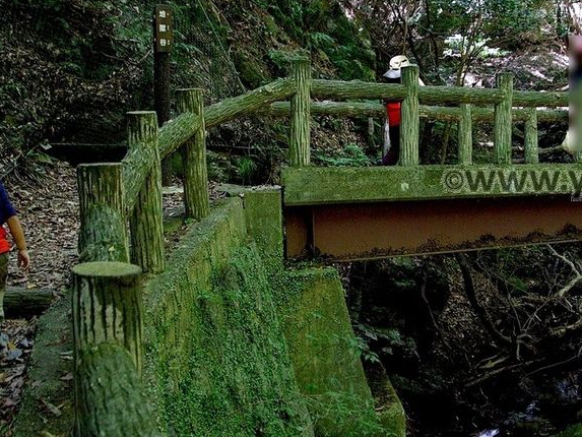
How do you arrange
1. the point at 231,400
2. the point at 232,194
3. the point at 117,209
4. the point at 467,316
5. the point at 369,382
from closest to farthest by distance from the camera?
the point at 117,209, the point at 231,400, the point at 232,194, the point at 369,382, the point at 467,316

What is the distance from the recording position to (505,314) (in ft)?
39.6

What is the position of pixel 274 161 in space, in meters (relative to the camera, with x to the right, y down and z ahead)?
(-0.23, -0.88, 10.03)

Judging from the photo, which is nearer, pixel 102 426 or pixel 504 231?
pixel 102 426

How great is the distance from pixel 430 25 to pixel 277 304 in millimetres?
9226

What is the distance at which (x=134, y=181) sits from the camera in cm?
339

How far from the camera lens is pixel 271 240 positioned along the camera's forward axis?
6317 mm

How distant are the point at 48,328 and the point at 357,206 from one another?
11.4 ft

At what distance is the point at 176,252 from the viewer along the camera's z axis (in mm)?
4175

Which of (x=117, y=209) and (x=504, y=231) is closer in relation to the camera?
(x=117, y=209)

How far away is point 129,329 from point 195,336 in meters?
1.83

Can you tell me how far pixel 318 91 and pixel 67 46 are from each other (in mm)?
5095

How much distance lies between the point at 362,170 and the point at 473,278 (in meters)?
6.59

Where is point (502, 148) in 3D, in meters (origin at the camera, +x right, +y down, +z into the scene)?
(2.33, -0.76, 7.01)

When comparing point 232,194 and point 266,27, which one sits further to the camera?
point 266,27

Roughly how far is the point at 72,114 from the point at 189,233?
211 inches

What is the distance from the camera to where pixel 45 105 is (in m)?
9.09

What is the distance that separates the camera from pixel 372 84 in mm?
6342

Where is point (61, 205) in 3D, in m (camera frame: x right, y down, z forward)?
(-2.54, -0.15, 7.61)

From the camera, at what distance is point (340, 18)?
46.8 feet

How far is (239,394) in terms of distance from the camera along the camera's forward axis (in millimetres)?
4131

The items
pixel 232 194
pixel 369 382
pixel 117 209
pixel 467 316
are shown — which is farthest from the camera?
pixel 467 316

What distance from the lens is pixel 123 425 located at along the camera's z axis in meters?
1.81
